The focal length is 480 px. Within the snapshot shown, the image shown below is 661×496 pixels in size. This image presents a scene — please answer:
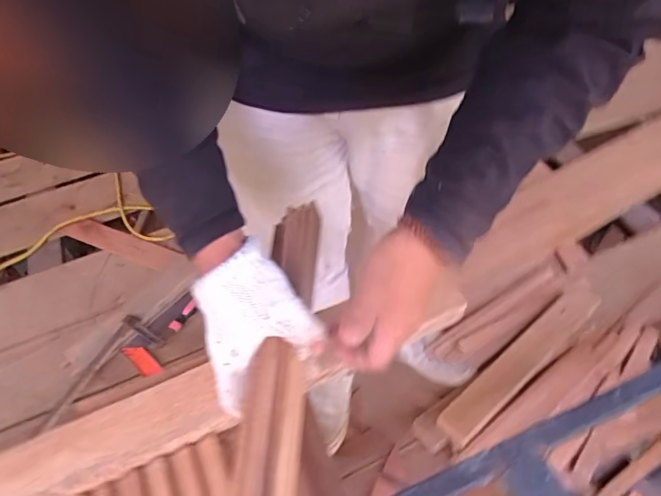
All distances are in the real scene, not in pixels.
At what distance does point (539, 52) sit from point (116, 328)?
1055 mm

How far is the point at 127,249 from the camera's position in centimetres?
126.2

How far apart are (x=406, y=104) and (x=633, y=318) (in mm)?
877

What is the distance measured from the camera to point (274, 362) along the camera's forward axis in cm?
38.0

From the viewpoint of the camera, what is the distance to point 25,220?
135.2cm

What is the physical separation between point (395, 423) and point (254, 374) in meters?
0.663

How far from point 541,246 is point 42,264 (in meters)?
1.309

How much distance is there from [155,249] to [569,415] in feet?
3.304

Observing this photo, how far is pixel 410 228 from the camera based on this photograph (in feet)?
1.256

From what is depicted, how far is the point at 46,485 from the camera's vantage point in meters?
0.420

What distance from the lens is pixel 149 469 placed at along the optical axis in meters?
0.451

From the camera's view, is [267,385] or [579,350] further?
[579,350]

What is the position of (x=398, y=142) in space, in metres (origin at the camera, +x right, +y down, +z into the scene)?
(0.085, -0.133, 0.606)

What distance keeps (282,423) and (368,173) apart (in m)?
0.397

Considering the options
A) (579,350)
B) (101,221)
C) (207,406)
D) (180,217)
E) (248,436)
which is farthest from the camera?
(101,221)

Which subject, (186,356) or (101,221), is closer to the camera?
(186,356)

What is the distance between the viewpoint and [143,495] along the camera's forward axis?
1.433ft

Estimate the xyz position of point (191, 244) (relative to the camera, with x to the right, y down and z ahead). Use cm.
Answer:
(-11.1, -0.3, 37.8)

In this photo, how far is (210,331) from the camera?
1.236ft

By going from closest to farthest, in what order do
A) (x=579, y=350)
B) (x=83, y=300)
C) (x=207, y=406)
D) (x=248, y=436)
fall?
(x=248, y=436) → (x=207, y=406) → (x=579, y=350) → (x=83, y=300)

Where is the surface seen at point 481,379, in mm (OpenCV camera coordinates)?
(301, 263, 967)

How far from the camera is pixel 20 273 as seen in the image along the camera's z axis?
4.135 feet

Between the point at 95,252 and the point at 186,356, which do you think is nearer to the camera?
the point at 186,356
